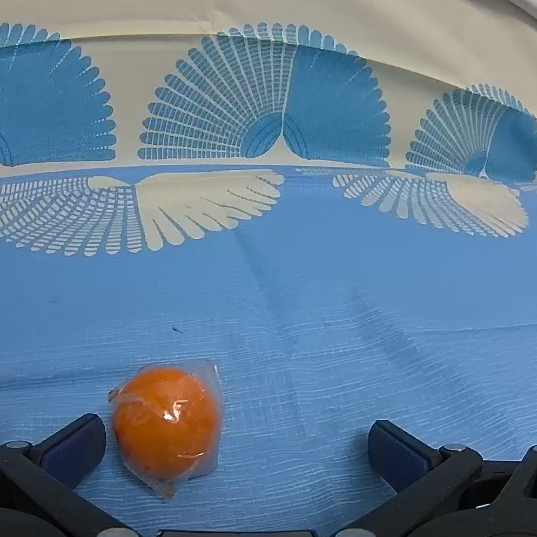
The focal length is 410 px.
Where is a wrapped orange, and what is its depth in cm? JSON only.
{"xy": [167, 424], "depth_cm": 12.1}
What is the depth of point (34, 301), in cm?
20.9
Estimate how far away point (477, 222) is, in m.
0.32
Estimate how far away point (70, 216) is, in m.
0.29
